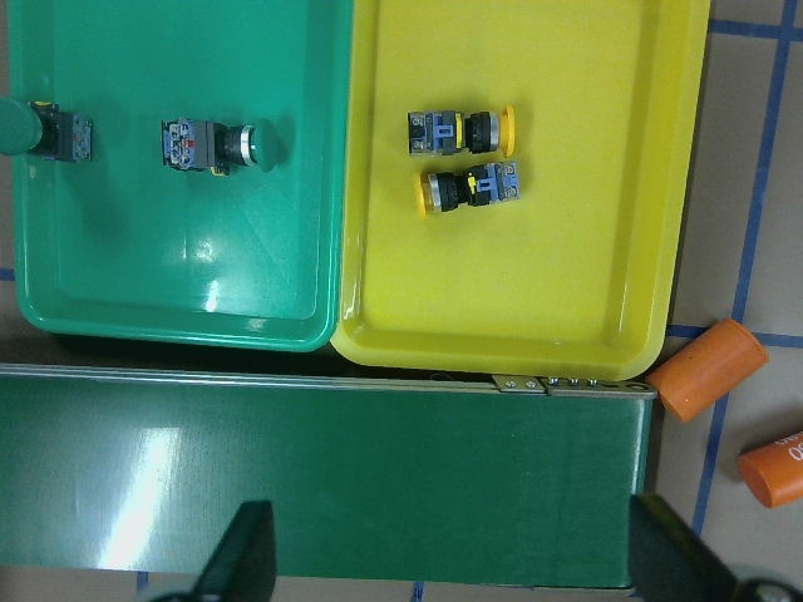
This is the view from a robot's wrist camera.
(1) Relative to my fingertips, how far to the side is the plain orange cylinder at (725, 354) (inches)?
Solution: right: 9.3
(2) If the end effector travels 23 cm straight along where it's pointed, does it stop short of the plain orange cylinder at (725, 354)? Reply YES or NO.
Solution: YES
